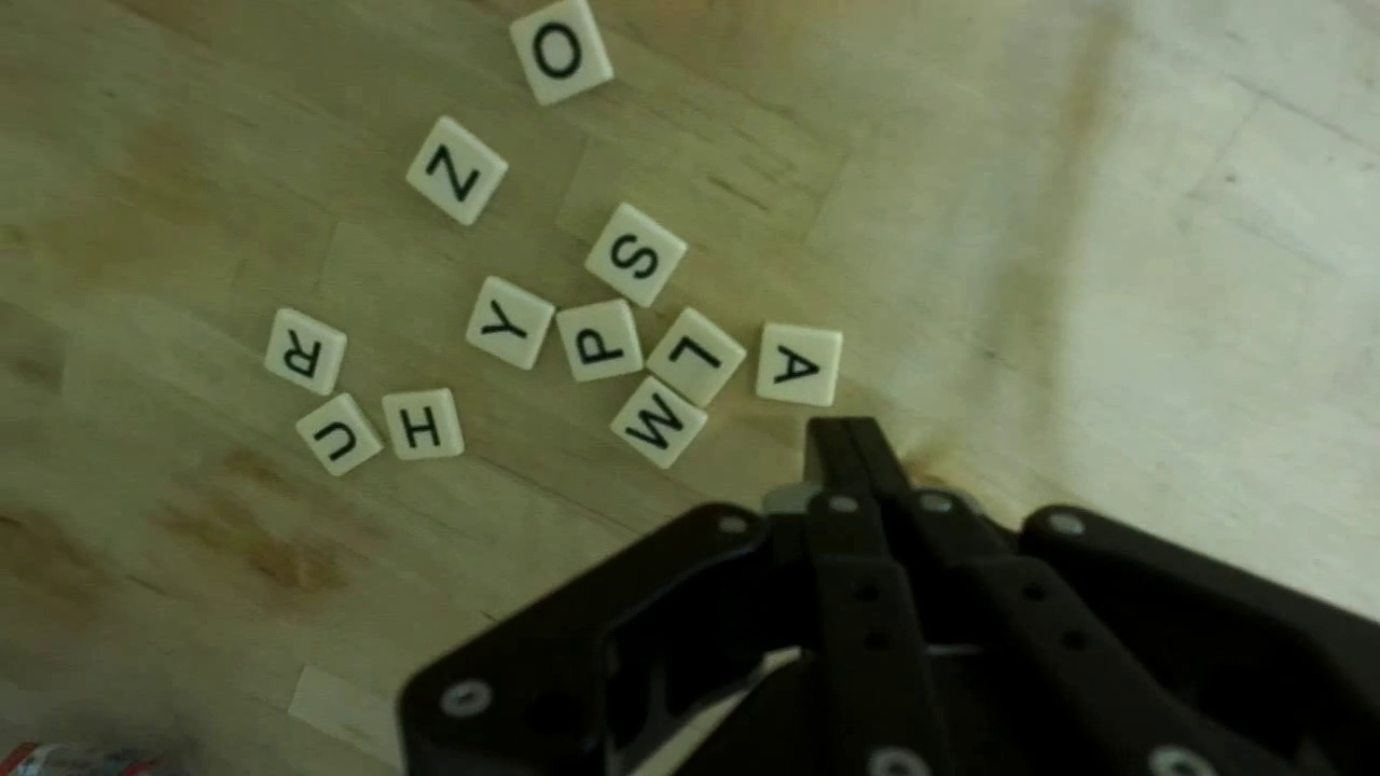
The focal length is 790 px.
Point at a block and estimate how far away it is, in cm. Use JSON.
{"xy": [798, 363], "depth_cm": 19.1}
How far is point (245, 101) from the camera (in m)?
0.20
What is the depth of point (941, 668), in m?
0.09
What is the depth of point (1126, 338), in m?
0.18
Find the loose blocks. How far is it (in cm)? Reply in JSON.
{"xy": [598, 340], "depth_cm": 19.7}
